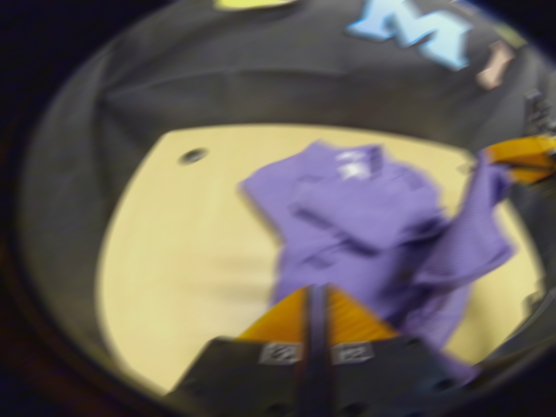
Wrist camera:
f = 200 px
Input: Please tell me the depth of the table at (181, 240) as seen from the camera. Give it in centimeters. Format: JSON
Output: {"value_cm": 28.4}
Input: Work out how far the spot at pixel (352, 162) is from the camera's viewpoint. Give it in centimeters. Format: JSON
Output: {"value_cm": 40.1}
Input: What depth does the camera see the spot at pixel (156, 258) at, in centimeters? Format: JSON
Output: {"value_cm": 26.2}
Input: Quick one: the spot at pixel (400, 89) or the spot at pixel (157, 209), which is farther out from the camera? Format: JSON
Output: {"value": "spot at pixel (400, 89)"}
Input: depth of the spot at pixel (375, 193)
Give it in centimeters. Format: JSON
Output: {"value_cm": 32.5}
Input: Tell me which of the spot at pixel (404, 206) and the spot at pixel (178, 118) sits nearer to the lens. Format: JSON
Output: {"value": "spot at pixel (404, 206)"}
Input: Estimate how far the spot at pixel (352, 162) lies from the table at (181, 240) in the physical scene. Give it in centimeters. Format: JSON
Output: {"value_cm": 37.8}
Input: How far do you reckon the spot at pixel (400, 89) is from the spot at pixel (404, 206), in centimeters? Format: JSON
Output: {"value_cm": 43.3}
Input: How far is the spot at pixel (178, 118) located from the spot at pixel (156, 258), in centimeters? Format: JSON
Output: {"value_cm": 54.5}
